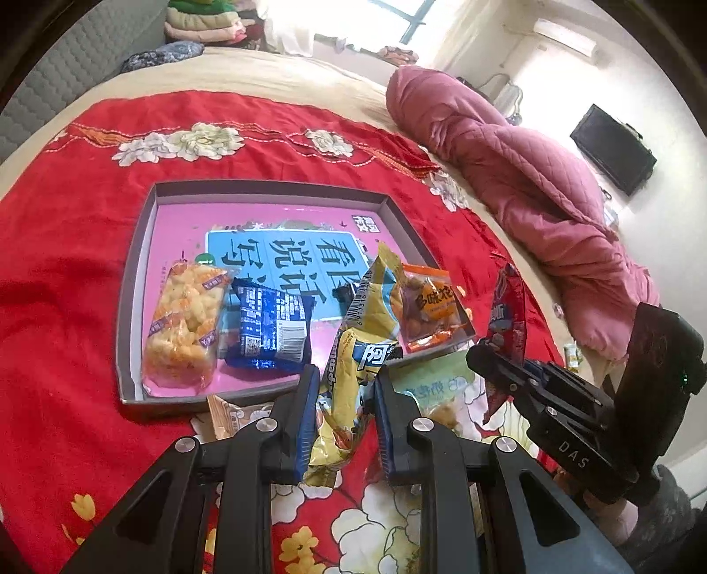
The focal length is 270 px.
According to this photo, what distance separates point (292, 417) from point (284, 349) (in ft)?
0.320

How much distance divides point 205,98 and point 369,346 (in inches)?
23.56

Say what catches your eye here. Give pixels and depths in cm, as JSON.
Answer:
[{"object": "yellow packet", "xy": [367, 318], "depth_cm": 12.2}, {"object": "orange packet", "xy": [431, 309], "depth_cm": 24.6}, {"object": "pink quilt", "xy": [530, 177], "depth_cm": 52.1}, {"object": "pink printed floor", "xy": [254, 214], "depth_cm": 27.8}, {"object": "blue packet", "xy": [270, 331], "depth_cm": 18.0}]

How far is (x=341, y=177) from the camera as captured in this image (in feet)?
1.258

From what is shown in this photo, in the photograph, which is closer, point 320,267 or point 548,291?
point 320,267

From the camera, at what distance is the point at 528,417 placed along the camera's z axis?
11.7 centimetres

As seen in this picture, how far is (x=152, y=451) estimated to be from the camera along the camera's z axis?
115mm

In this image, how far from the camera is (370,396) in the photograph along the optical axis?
0.348 feet

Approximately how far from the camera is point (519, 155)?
0.522m

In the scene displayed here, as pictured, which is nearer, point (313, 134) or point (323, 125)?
point (313, 134)

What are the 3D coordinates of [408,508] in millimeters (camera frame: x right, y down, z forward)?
(46, 155, 159)

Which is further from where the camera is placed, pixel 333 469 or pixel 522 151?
pixel 522 151

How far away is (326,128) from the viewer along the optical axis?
475mm

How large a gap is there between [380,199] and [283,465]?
0.352 meters

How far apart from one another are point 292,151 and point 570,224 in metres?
0.619

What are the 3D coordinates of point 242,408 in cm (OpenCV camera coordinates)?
(-6.1, 6.1, 14.1)

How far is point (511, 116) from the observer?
80.57 inches

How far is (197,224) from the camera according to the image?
0.240m
